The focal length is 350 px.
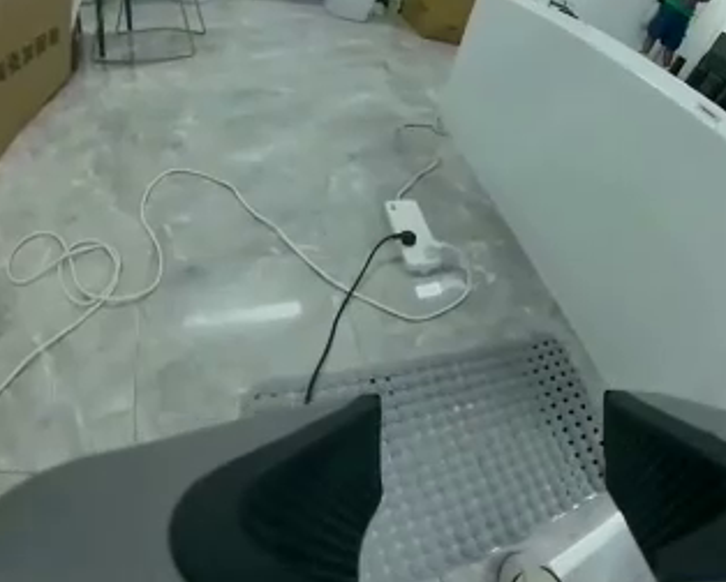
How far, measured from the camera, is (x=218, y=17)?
169.7 cm

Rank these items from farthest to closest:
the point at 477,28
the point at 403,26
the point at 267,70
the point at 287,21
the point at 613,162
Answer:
the point at 403,26 > the point at 287,21 > the point at 267,70 > the point at 477,28 > the point at 613,162

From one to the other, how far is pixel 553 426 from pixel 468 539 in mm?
273

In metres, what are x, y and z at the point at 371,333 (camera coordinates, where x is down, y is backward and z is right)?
(0.085, -0.724, 0.014)

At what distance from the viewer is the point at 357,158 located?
1.062 meters

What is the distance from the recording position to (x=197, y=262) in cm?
77.4

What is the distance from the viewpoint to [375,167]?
1047 mm

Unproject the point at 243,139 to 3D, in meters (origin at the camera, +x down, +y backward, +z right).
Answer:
(-0.435, -1.041, -0.379)

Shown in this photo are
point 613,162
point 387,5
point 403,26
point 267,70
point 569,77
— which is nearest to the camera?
point 613,162

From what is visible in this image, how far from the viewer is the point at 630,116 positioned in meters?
0.483

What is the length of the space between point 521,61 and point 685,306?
0.788 metres

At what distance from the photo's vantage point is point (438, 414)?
2.074 ft

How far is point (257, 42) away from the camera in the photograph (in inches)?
59.86

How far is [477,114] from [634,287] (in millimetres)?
797

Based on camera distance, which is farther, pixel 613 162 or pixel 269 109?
pixel 269 109

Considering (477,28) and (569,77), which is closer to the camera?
(569,77)

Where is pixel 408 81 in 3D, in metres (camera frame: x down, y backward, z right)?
(-0.997, -1.508, 0.158)

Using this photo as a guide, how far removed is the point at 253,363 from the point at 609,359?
2.402 feet

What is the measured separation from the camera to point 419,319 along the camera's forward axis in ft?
2.468

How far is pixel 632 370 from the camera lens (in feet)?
1.947

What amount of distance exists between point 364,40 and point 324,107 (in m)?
0.970

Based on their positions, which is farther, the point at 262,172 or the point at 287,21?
the point at 287,21

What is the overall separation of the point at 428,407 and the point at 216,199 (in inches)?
27.14
